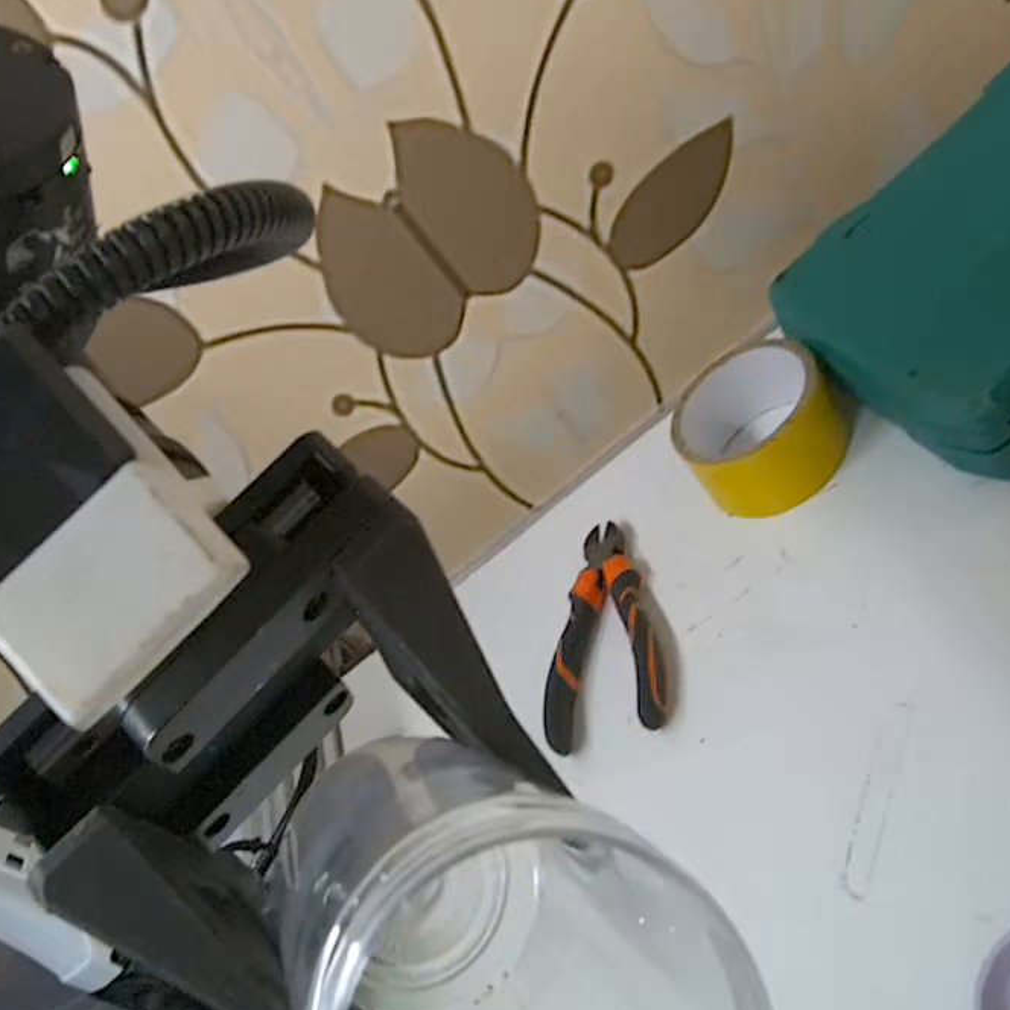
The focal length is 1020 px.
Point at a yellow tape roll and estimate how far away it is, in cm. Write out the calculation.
Pixel: (753, 431)
Edges: (715, 363), (811, 496)
Span in pixels = √((811 − 715)² + (496 − 363)²) = 164 px
Actual span ≈ 10.0 cm
Distance = focal length × actual span / span in pixels = 1020 × 10.0 / 164 = 62.2 cm
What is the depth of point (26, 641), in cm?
15.4
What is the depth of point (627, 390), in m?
0.761
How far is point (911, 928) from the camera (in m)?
0.418
